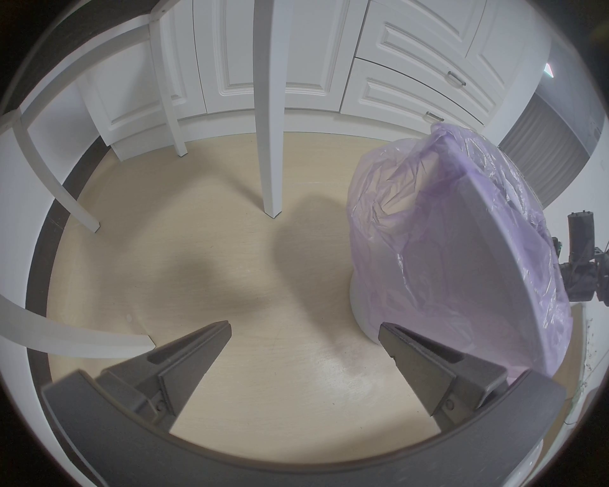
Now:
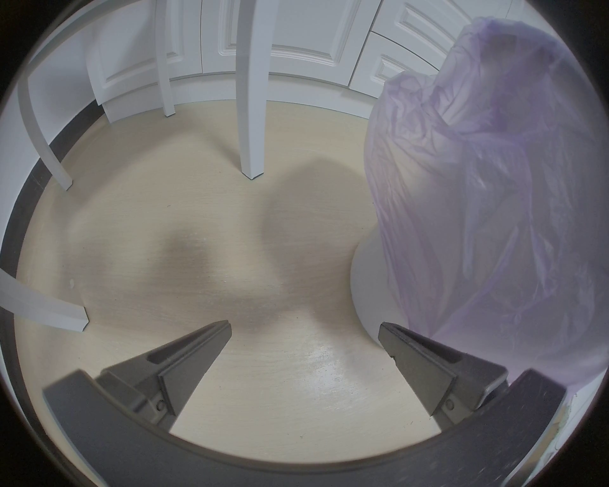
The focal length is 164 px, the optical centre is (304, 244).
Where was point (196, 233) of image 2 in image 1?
[241, 266]
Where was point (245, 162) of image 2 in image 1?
[267, 203]
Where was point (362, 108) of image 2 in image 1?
[354, 128]
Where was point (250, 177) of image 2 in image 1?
[272, 216]
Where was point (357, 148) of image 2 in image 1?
[353, 172]
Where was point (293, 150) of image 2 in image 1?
[300, 185]
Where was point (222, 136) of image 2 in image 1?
[239, 177]
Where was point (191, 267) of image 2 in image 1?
[243, 293]
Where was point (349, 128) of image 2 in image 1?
[344, 151]
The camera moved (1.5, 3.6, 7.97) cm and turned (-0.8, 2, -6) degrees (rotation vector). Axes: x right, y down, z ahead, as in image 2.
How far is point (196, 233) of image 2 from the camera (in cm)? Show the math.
Match in image 1: (241, 266)
Lens distortion: too large to triangulate
Depth ≈ 18.1 cm
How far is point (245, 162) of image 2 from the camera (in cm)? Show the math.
Match in image 1: (267, 203)
Lens distortion: too large to triangulate
Depth ≈ 21.3 cm
